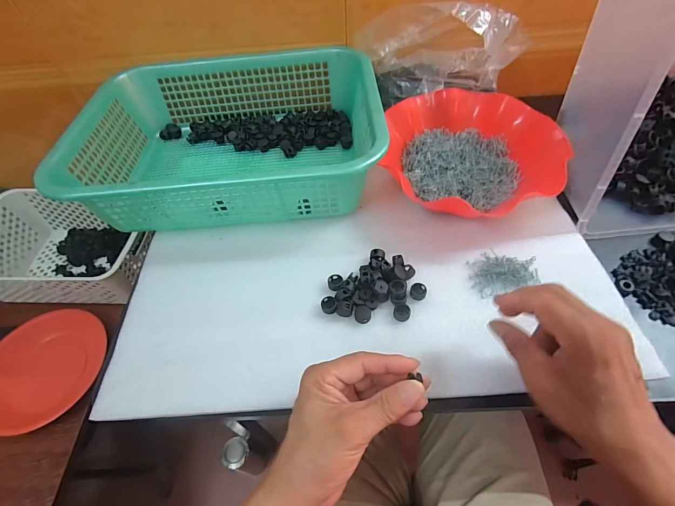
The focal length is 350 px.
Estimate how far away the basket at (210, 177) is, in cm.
48.0
